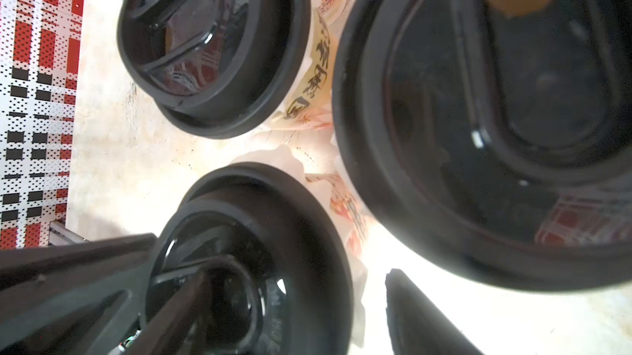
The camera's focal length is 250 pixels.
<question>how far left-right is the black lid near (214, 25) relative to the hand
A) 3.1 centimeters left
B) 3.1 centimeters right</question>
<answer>A)</answer>
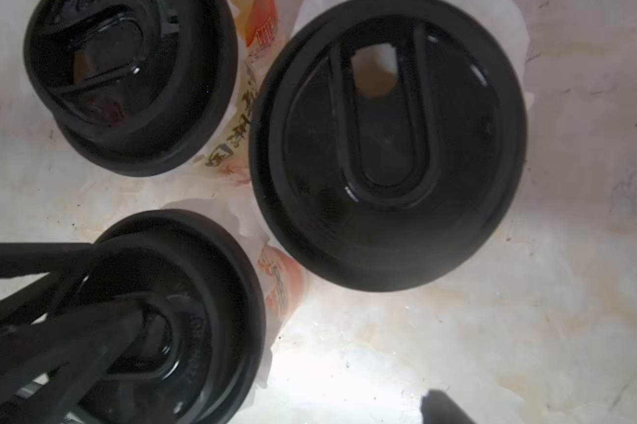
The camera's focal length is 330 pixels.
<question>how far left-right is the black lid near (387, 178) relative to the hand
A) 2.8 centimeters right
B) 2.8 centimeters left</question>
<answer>A)</answer>
